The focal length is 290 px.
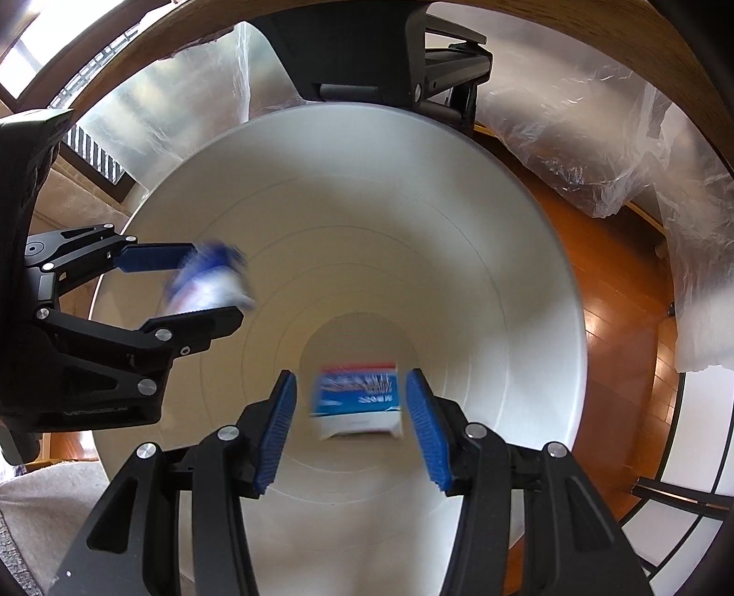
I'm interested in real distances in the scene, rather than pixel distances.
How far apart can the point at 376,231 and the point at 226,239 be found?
0.364 feet

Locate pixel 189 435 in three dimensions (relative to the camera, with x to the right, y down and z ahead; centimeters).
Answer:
(-12.1, 9.4, 15.3)

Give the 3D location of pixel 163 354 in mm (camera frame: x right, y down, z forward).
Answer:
(-72, 19, 82)

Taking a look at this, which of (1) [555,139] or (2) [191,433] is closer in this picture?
(2) [191,433]

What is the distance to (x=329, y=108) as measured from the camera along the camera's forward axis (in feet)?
0.45

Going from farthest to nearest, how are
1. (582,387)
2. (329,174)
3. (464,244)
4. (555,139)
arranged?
(555,139) → (329,174) → (464,244) → (582,387)

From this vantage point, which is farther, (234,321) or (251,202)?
(251,202)

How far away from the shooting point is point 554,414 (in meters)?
0.09

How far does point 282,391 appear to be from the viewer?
9.8cm

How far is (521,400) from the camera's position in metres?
0.11

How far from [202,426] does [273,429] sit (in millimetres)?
131

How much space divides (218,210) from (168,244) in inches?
2.10

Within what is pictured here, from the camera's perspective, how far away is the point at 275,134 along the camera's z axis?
15.5 centimetres

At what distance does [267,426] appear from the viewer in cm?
7.8

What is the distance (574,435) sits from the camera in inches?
2.97

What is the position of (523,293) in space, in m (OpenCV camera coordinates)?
(0.070, -0.003, 0.115)

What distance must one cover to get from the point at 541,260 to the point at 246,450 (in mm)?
125

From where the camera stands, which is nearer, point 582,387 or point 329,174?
point 582,387

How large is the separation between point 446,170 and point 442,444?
0.12 metres

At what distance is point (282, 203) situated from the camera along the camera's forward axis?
0.19 m

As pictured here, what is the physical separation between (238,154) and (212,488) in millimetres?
187

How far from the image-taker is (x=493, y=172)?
10.8 cm

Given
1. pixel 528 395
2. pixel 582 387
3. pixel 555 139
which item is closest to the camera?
pixel 582 387
